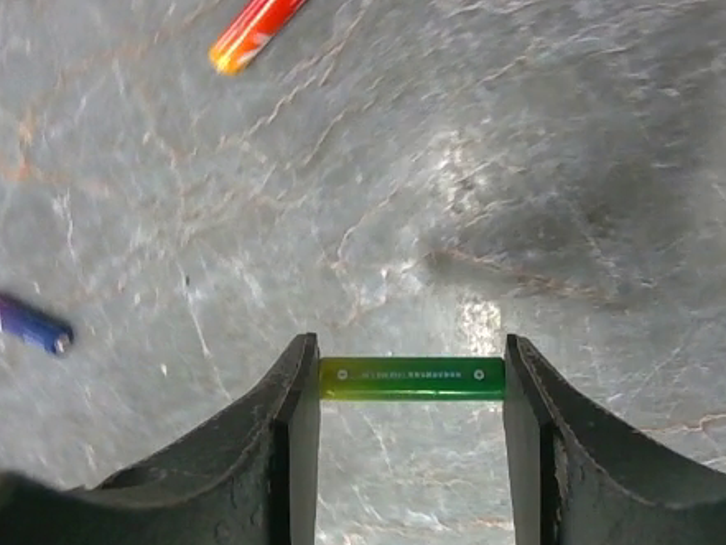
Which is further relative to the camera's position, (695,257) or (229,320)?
(229,320)

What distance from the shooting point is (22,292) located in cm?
26.3

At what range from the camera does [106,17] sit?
206mm

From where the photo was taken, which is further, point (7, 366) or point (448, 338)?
point (7, 366)

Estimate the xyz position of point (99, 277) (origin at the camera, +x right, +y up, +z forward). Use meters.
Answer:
(-0.094, -0.002, 0.242)

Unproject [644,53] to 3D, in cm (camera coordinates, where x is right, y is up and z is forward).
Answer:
(6.4, 5.0, 14.1)

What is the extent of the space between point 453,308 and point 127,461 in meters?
0.160

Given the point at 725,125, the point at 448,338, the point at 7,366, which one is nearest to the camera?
the point at 725,125

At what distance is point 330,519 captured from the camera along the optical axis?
0.744 ft

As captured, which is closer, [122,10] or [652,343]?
[652,343]

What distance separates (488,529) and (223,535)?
149mm

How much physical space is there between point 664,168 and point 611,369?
0.054 metres

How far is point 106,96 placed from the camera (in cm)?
21.5

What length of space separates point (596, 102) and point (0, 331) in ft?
0.818

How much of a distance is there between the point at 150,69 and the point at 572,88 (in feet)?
0.421

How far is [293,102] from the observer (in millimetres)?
185

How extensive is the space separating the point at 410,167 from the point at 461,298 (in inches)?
1.54

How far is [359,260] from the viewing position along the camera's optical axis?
0.626 ft

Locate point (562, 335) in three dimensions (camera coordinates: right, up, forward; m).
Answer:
(0.054, -0.017, 0.169)

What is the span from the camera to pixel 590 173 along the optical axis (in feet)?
0.505

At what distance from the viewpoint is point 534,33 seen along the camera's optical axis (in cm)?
15.0

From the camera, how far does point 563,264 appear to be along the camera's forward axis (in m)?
0.163

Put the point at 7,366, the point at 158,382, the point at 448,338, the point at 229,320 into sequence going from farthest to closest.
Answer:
the point at 7,366, the point at 158,382, the point at 229,320, the point at 448,338
